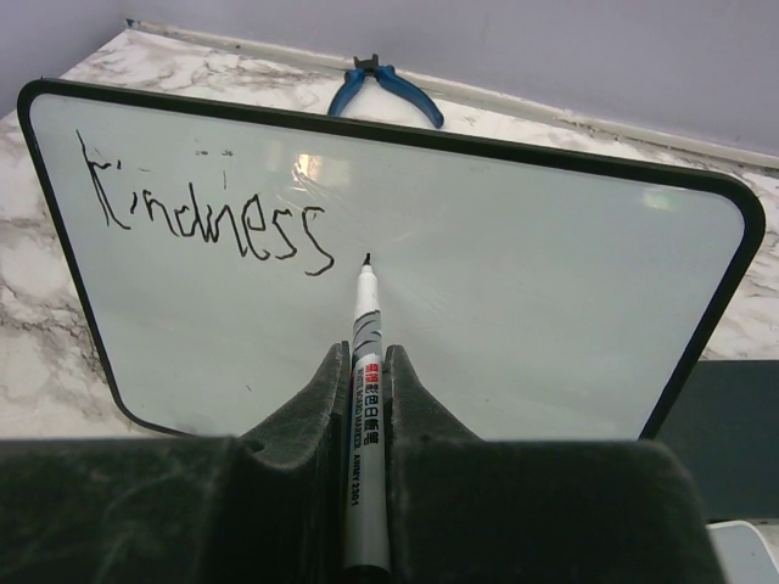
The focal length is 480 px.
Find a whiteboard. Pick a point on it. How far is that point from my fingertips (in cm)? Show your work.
Where the fingertips would meet: at (374, 358), depth ≈ 14.9 cm
Whiteboard: at (550, 280), depth ≈ 18.3 cm
Forward = object depth − fingertip depth = 18.3 − 14.9 = 3.4 cm
Right of the fingertips ≈ 6.6 cm
Down from the fingertips ≈ -2.5 cm
Distance = √(forward² + right² + down²) = √(3.4² + 6.6² + (-2.5)²) = 7.8 cm
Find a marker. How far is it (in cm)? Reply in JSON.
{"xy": [366, 552], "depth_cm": 7.4}
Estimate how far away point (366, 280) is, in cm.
18.7
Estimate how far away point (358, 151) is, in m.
0.177
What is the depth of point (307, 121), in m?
0.177
